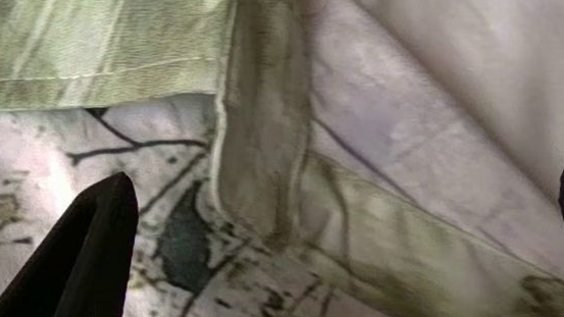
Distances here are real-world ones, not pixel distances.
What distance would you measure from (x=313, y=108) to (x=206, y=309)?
56 millimetres

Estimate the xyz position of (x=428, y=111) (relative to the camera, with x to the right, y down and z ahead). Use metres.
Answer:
(0.038, -0.012, 0.172)

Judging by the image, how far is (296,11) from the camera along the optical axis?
16.5 centimetres

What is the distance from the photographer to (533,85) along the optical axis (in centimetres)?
18.8

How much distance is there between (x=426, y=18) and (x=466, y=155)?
4.3 centimetres

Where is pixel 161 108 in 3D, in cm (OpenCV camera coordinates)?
(-2.7, -1.1, 15.2)

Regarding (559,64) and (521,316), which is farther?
(559,64)

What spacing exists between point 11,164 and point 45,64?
2.3 cm

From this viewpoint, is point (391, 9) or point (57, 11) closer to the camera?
point (57, 11)

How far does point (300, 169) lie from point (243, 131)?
0.068 feet

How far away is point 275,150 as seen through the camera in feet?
0.504

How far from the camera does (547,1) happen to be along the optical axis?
0.200 meters

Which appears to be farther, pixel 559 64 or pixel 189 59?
pixel 559 64

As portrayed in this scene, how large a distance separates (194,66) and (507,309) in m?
0.092

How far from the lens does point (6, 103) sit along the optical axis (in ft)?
0.468

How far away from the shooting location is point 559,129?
18.4 cm

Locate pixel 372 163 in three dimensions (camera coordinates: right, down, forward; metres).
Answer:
(0.022, 0.001, 0.164)

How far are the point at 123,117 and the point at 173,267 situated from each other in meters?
0.035

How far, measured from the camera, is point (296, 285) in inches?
5.98

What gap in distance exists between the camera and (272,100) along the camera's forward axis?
0.499 feet

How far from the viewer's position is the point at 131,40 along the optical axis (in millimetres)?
144
